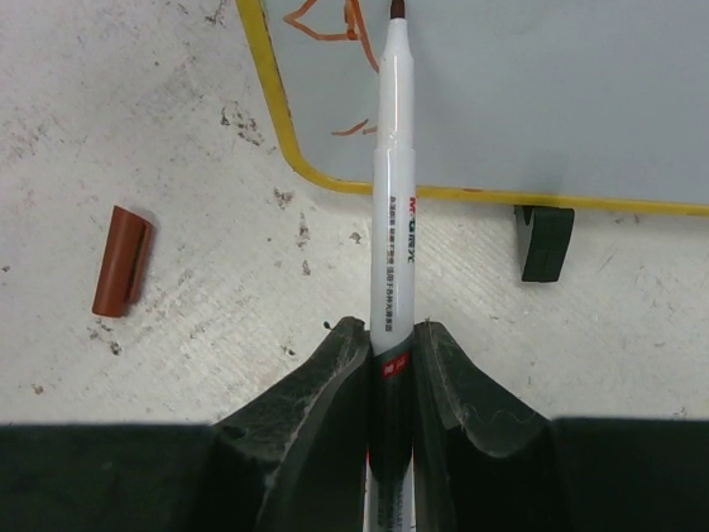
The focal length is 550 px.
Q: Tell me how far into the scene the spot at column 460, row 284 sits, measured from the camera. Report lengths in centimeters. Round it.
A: 21
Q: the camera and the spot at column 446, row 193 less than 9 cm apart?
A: No
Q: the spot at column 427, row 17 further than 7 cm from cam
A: Yes
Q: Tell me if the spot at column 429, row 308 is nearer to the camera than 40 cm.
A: Yes
